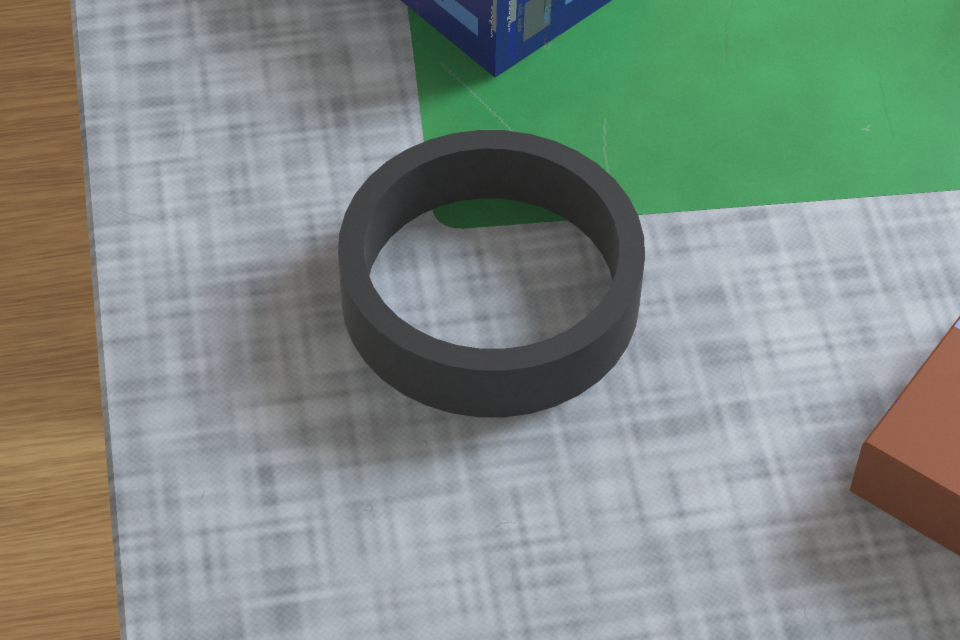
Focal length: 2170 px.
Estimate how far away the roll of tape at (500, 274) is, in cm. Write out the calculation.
Physical size ~ 8.9 cm
Edge pixels: (339, 274), (642, 274)
Apparent size = 642 - 339 = 303 px
Depth = focal length * physical size / apparent size = 2170 * 8.9 / 303 = 63.7 cm
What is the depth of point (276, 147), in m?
0.698
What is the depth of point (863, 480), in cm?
61.4
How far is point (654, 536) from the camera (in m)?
0.613
